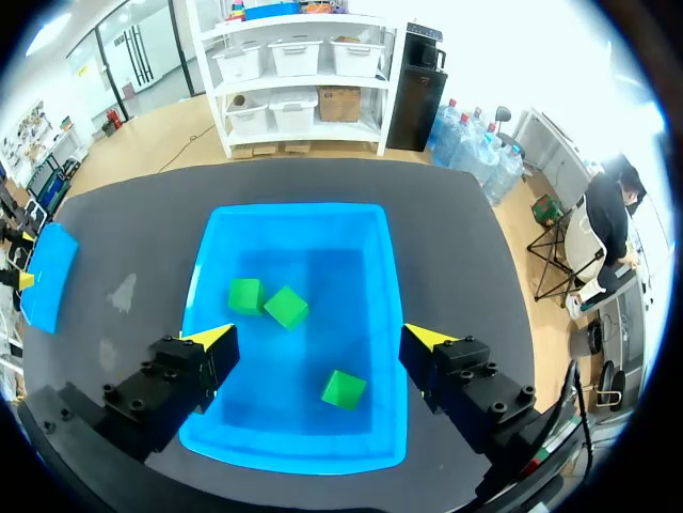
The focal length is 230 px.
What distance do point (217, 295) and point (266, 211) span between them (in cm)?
9.7

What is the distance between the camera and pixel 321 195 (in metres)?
0.312

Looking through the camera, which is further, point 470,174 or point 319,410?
point 470,174

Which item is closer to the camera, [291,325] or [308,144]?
[291,325]

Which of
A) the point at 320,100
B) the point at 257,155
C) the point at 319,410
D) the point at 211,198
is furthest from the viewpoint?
the point at 257,155

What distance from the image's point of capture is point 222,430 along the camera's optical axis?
0.155 meters

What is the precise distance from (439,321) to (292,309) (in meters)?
0.161

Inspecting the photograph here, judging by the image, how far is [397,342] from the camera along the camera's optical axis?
14.6 cm

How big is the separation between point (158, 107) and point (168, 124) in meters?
1.100

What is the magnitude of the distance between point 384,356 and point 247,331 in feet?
0.452

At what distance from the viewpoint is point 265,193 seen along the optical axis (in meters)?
0.313

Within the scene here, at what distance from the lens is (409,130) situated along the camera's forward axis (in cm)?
135.9

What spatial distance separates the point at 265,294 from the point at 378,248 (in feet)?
0.403

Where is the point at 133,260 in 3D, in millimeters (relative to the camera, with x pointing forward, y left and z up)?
(255, 302, -17)

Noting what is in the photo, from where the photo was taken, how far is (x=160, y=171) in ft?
4.720

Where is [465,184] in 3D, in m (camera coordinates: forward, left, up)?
(0.336, -0.246, 0.115)

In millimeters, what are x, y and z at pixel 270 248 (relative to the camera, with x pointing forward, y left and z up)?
(258, 67, 1)

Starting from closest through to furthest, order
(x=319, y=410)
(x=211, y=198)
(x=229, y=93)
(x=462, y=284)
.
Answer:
(x=319, y=410) < (x=462, y=284) < (x=211, y=198) < (x=229, y=93)

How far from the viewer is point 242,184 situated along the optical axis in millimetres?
324

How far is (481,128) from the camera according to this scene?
1.101 metres

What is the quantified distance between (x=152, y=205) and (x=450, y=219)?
1.628 feet

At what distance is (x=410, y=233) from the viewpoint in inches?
11.10

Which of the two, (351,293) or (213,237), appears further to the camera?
(351,293)
